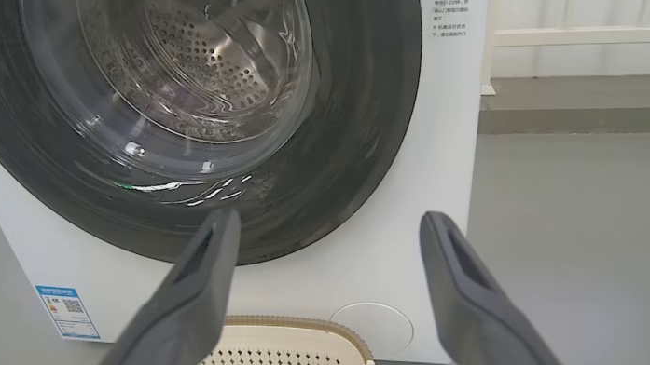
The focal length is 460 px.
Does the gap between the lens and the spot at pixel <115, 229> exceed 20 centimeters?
yes
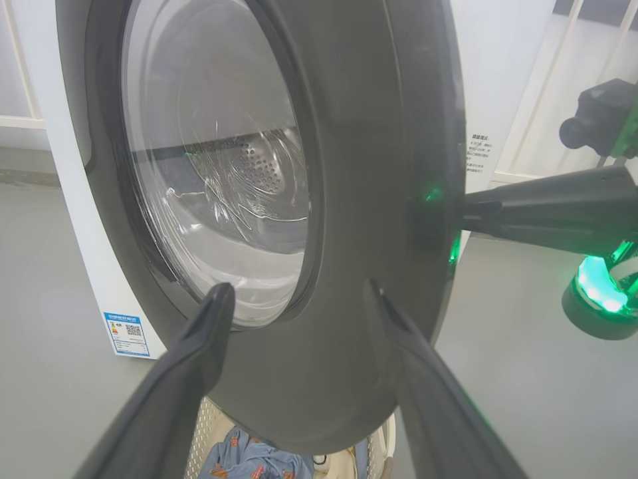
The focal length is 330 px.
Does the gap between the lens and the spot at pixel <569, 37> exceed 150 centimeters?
no
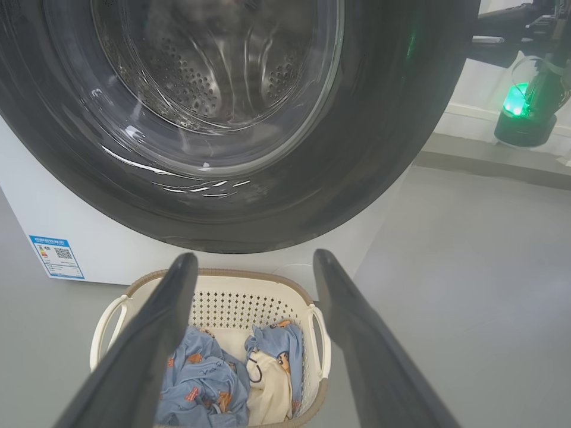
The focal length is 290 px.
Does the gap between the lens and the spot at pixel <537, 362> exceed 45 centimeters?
yes
